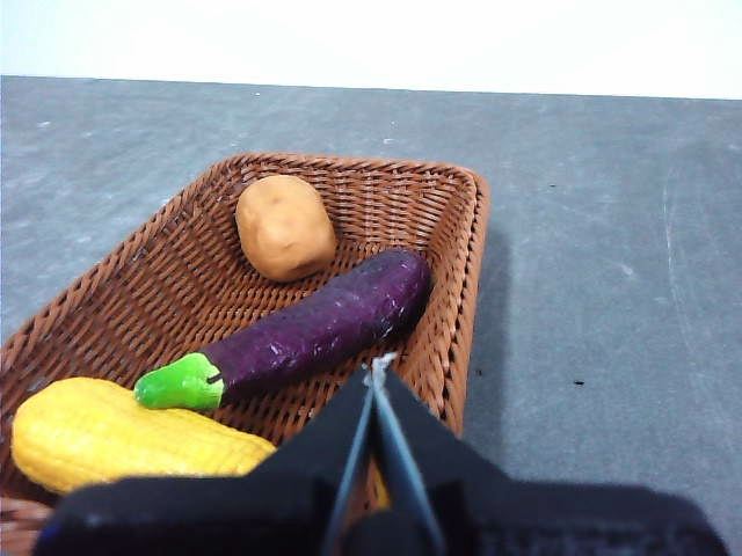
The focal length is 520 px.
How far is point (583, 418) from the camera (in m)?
0.264
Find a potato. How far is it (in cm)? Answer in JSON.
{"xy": [286, 226], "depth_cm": 29.9}
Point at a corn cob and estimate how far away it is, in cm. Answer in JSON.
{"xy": [129, 436], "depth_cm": 19.0}
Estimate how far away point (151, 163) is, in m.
0.526
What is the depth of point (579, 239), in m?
0.400
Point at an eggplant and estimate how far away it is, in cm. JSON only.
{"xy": [319, 326], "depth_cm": 24.5}
